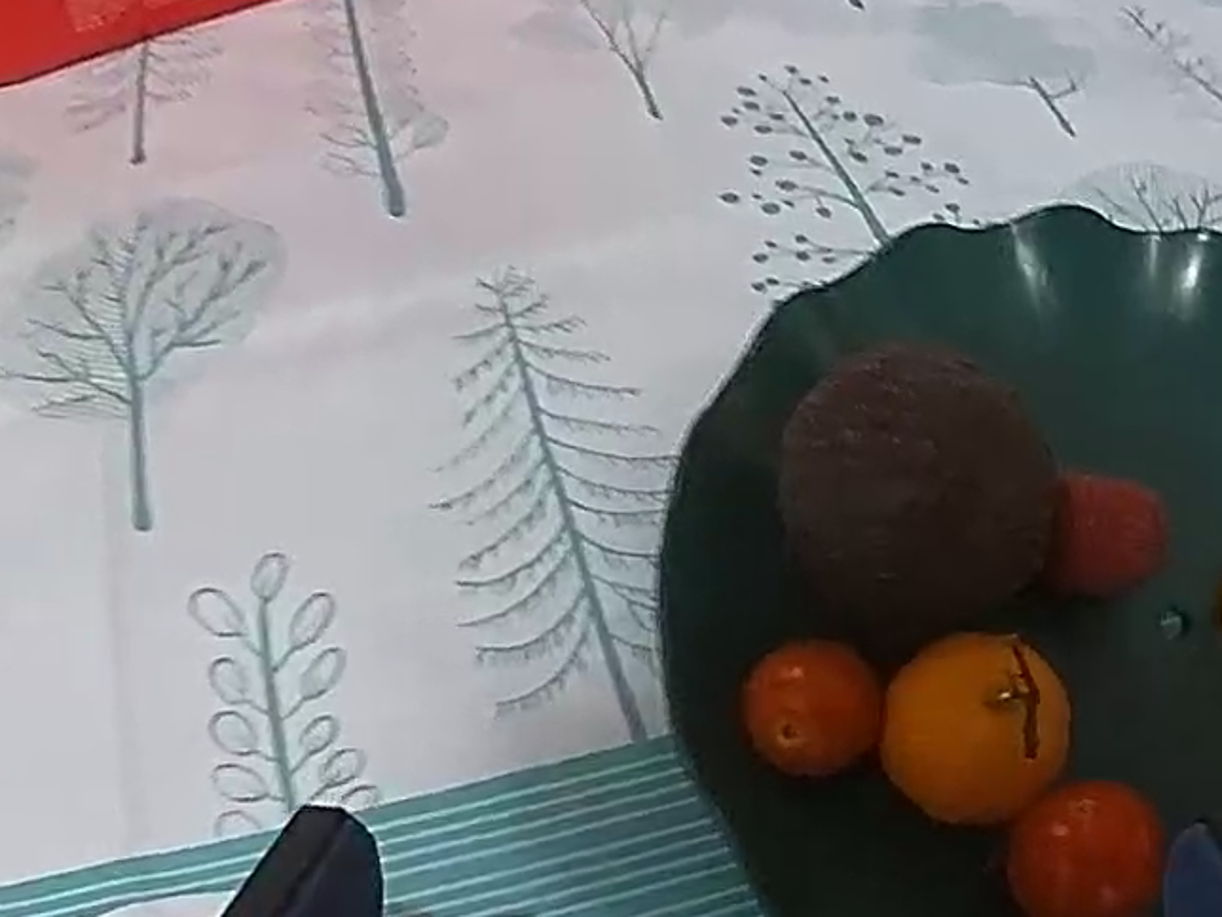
which way does the dark rough fruit at x=919, y=477 need to move to get to the green plate at x=1171, y=367? left or right?
Answer: right
Vertically in the image, from the green plate at x=1171, y=367 to the tomato at x=1088, y=845: up or down?
Answer: down
To reach where the tomato at x=1088, y=845 sits, must the green plate at x=1171, y=367 move closer to the camera or farther from the camera?
Answer: closer
Is the dark rough fruit at x=919, y=477 narrower than a width of 4.6 cm? (Y/N)
Answer: N
